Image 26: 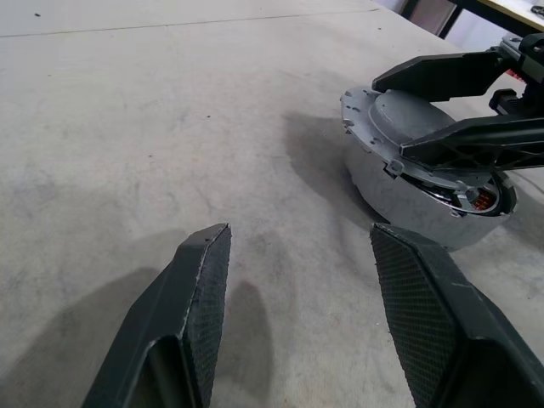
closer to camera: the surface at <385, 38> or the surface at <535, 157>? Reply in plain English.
The surface at <535, 157> is the nearer one.
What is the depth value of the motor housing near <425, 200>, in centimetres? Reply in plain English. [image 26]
Estimated at 13.4 cm.
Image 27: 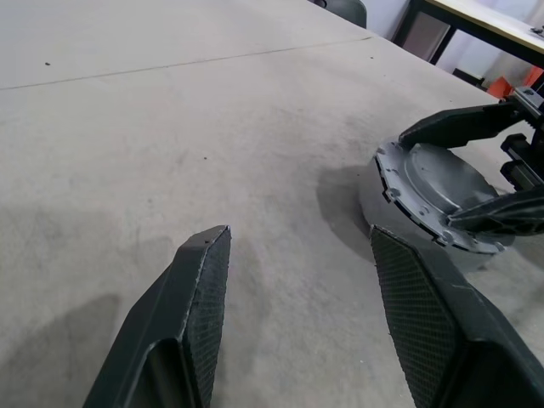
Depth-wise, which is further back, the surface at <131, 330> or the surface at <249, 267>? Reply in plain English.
The surface at <249, 267> sits farther back.
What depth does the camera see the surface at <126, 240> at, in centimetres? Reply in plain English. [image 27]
12.8 cm.
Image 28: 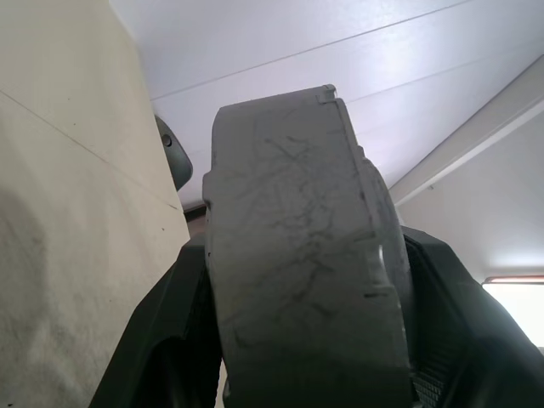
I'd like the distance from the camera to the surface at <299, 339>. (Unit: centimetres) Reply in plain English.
6.1 cm.
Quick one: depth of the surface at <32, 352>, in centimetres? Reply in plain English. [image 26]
Approximately 7.9 cm.
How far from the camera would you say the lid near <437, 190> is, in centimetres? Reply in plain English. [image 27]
16.8 cm.
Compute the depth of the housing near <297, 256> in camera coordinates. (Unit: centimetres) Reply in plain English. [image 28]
I'd estimate 6.5 cm.
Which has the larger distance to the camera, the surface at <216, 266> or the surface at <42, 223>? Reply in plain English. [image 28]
The farther one is the surface at <42, 223>.
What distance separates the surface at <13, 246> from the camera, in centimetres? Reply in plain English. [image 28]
14.5 cm.
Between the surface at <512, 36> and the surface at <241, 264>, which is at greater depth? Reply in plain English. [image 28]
It's the surface at <512, 36>.
